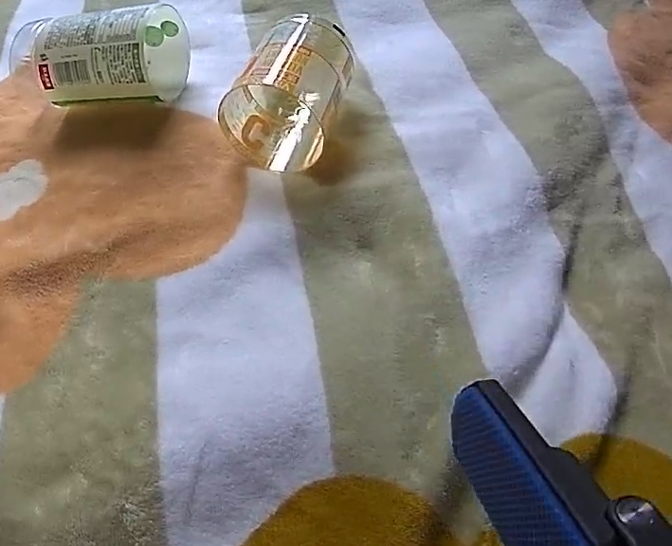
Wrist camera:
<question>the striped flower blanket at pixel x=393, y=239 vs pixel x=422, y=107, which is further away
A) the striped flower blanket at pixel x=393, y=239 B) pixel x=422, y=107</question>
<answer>B</answer>
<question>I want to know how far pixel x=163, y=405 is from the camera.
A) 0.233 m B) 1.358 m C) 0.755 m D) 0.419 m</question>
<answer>A</answer>
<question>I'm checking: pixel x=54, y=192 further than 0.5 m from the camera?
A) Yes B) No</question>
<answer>B</answer>
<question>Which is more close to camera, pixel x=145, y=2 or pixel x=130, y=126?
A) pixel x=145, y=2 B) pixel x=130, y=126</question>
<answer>B</answer>
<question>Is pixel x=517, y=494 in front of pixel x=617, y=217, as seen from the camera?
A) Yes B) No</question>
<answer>A</answer>
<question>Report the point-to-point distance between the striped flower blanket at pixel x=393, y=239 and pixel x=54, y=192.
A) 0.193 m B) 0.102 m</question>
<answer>A</answer>
